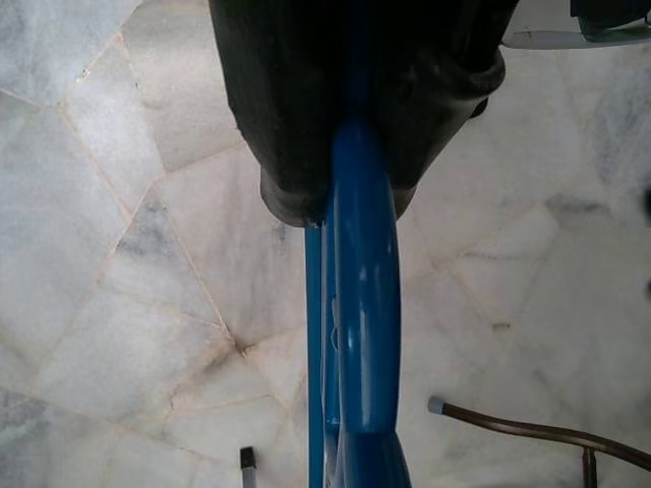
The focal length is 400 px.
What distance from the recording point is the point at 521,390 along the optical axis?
0.721 m

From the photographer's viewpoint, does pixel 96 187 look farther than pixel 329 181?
Yes

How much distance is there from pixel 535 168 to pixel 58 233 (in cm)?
77.6

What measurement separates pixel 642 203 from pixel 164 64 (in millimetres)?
812

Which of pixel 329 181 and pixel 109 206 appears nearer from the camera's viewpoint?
pixel 329 181

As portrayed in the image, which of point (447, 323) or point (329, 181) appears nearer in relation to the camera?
point (329, 181)

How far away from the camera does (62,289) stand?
2.097ft

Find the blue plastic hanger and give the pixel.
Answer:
(361, 306)

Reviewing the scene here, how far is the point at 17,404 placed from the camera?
2.179ft

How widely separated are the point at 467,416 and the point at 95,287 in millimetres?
637

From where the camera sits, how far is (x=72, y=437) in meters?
0.676

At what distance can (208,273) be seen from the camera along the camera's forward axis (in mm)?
650

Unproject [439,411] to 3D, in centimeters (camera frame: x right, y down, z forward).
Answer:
(19.3, 27.3, 67.6)

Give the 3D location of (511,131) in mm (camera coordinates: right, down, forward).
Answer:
(298, -193, 640)

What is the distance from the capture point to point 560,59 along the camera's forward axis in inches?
24.69

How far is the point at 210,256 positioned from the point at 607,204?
2.206 ft

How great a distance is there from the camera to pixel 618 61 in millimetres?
634

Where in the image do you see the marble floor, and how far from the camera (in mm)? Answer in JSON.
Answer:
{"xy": [112, 306], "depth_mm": 649}

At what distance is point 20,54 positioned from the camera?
0.577 metres
